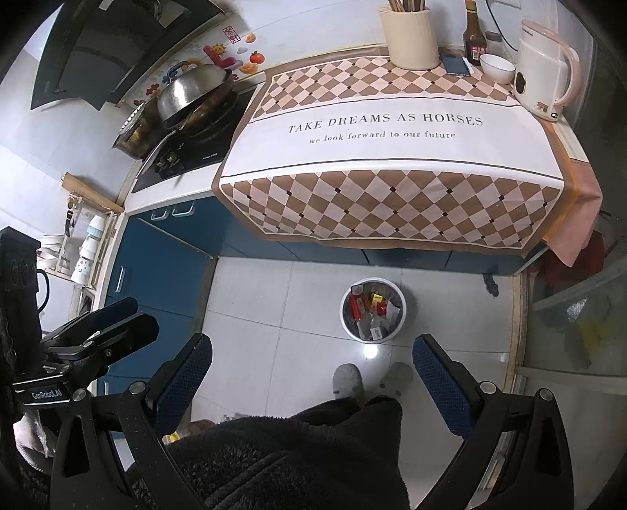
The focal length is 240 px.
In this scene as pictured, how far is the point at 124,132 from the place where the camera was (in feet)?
2.204

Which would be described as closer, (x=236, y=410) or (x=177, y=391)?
(x=177, y=391)

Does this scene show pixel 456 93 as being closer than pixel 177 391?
No

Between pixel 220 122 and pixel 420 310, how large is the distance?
3.693 feet

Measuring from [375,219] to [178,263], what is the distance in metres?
1.161

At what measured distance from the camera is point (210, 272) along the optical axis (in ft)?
5.042

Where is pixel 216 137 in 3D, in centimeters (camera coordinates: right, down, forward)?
(-33.3, -45.2, 71.2)

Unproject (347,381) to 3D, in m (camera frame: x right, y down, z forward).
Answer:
(0.159, 0.517, 1.002)

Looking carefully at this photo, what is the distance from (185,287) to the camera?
1.330m

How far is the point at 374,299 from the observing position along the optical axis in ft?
3.344

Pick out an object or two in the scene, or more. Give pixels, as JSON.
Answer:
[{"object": "dark fleece garment", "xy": [282, 459]}]

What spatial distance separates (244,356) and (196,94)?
4.277ft

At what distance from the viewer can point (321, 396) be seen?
1.079m

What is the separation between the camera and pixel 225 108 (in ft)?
2.139

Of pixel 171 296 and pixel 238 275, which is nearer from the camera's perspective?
pixel 171 296

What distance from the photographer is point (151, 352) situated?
1.087 m

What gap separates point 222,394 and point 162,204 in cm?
114.6

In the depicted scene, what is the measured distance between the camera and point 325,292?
1.238 meters
